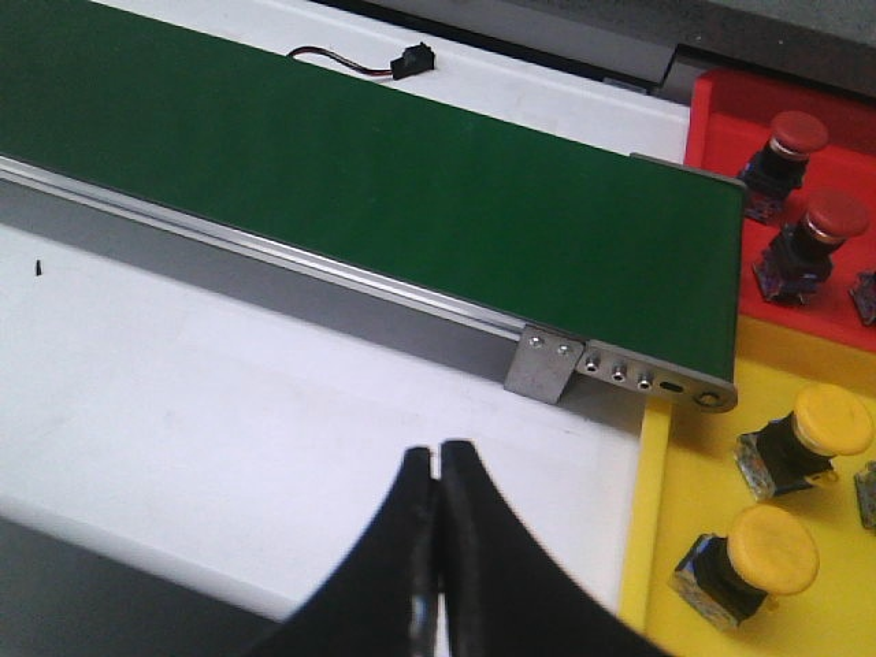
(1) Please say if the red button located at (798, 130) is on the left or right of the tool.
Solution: right
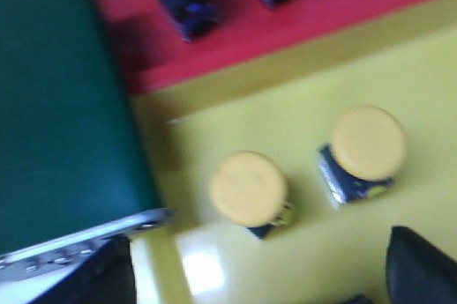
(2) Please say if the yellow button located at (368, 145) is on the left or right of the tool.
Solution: right
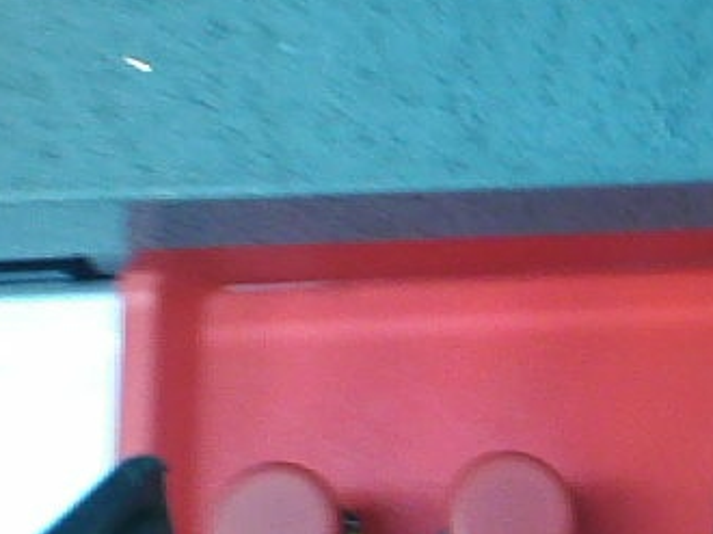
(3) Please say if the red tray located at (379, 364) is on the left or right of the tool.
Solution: left
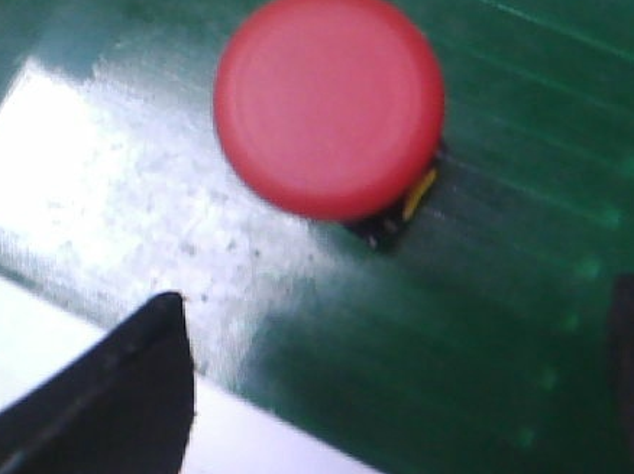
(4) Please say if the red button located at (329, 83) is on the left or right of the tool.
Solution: left
